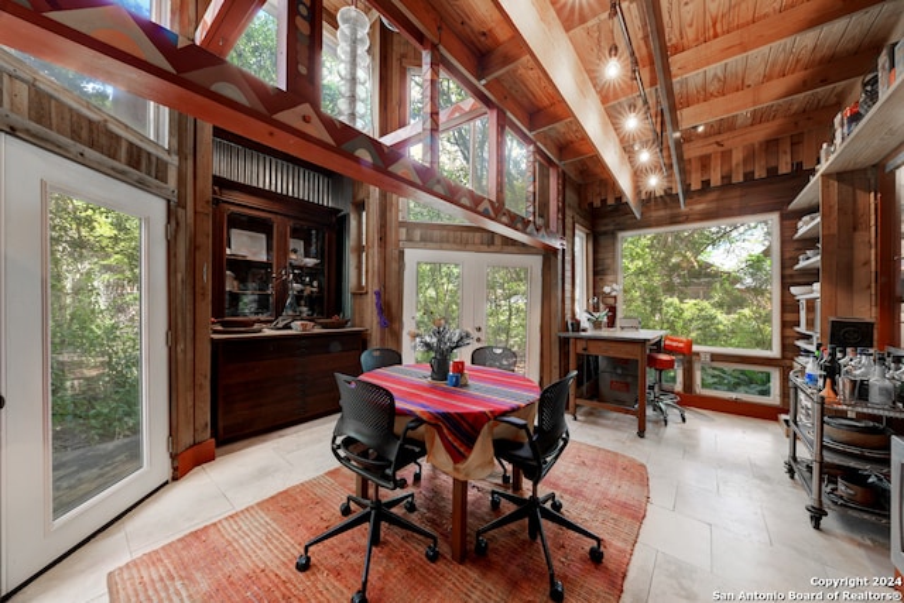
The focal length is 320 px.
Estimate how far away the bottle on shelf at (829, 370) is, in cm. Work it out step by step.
Edge pixels: (830, 346), (829, 403)
Physical size ≈ 36.2 cm
Size in pixels = √((830 - 829)² + (403 - 346)²) = 57 px
Distance from the camera = focal length × physical size / size in pixels = 320 × 36.2 / 57 = 203.2 cm
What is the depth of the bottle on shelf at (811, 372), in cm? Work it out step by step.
Edge pixels: (813, 353), (810, 386)
Physical size ≈ 23.6 cm
Size in pixels = √((813 - 810)² + (386 - 353)²) = 33 px
Distance from the camera = focal length × physical size / size in pixels = 320 × 23.6 / 33 = 228.8 cm
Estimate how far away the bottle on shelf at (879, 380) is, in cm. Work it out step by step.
Edge pixels: (880, 354), (880, 406)
Physical size ≈ 29.9 cm
Size in pixels = 406 - 354 = 52 px
Distance from the camera = focal length × physical size / size in pixels = 320 × 29.9 / 52 = 184.0 cm
